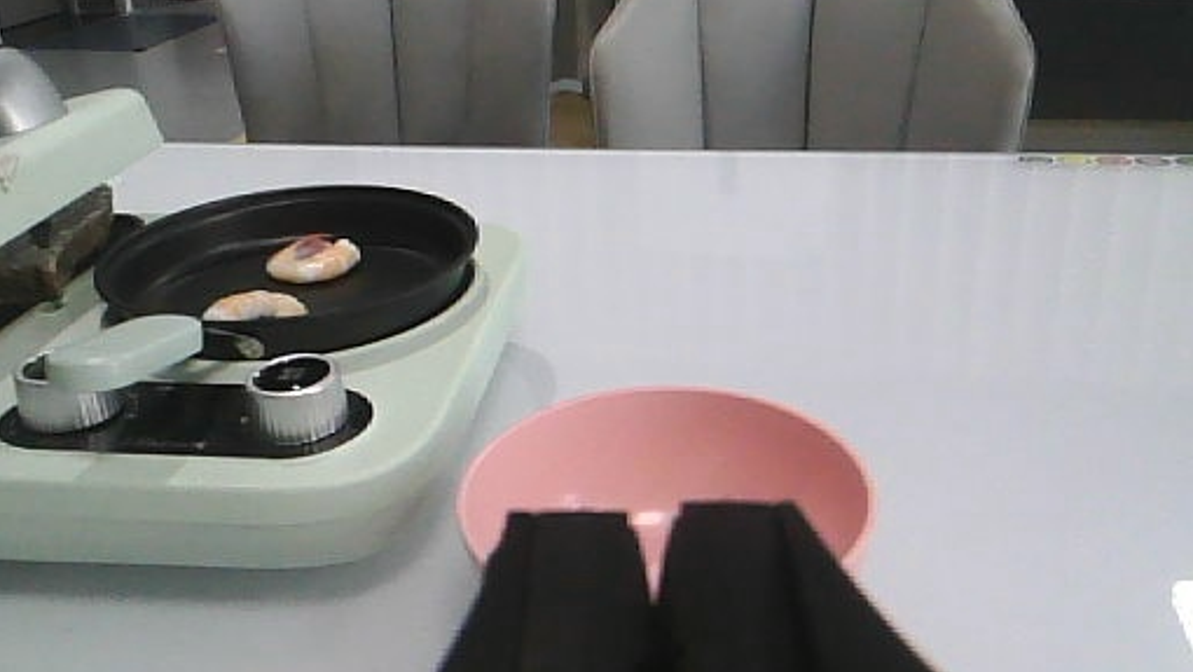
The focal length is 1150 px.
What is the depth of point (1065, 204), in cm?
77.6
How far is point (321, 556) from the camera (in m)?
0.389
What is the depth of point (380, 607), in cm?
40.4
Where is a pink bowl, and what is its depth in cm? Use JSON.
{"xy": [670, 474], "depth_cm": 42.3}
